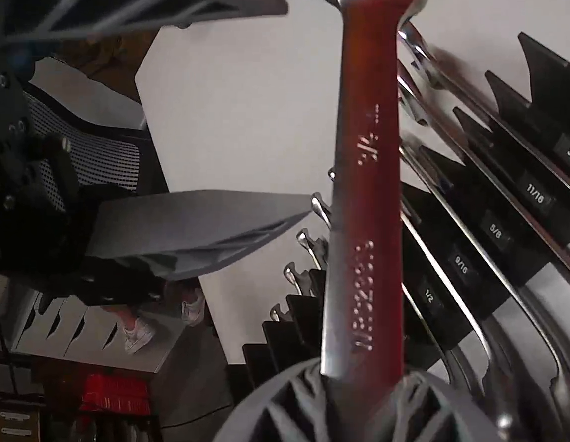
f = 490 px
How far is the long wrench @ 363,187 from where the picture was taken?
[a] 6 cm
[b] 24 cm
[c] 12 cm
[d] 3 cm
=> c
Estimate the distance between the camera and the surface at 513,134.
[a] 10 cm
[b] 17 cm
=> b
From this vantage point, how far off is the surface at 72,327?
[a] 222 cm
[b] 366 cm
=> a
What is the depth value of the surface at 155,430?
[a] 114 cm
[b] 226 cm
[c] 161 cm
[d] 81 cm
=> b
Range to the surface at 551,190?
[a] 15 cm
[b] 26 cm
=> a
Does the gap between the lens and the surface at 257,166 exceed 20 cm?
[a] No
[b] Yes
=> b
